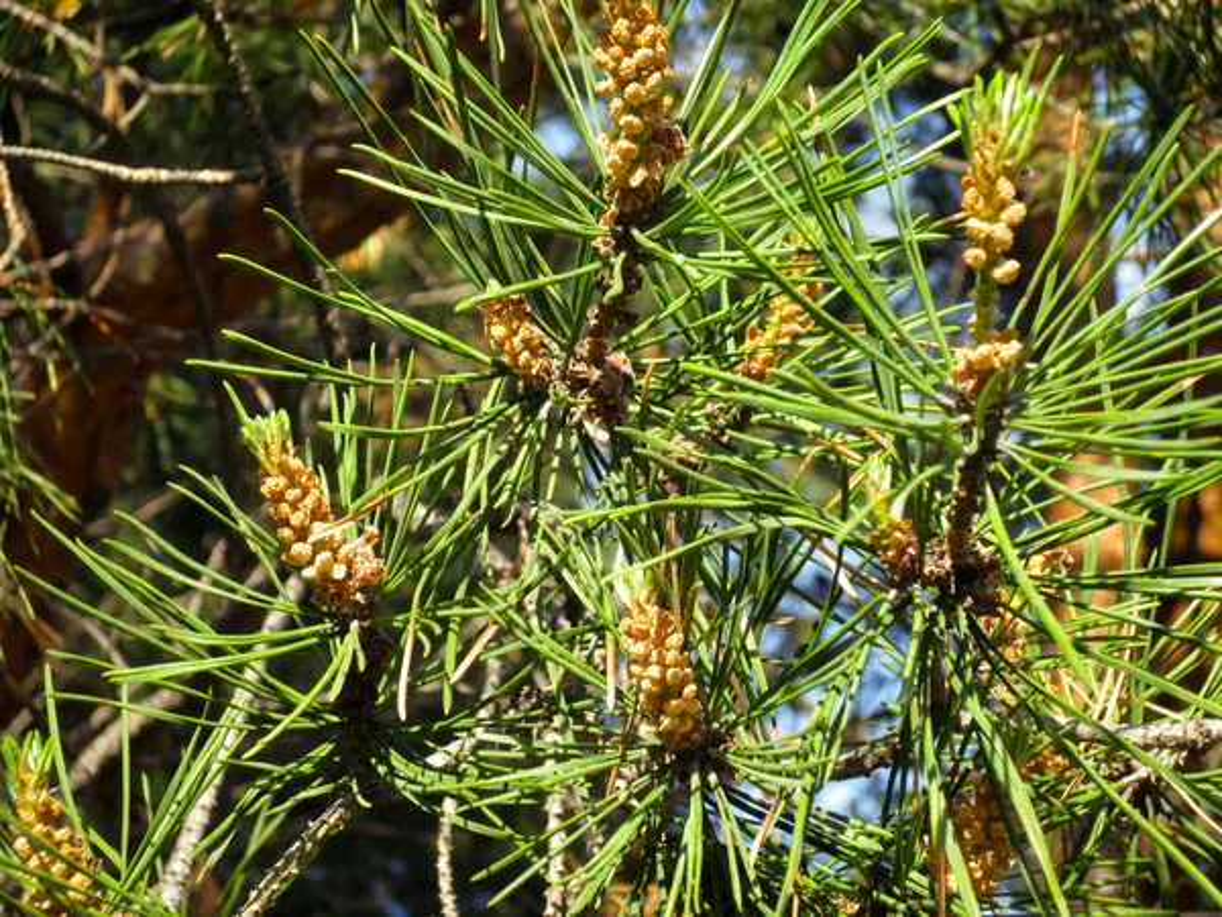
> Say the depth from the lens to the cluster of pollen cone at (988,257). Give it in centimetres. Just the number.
38.3
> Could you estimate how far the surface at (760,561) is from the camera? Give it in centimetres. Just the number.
45.7
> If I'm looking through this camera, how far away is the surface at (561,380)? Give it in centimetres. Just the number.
46.4
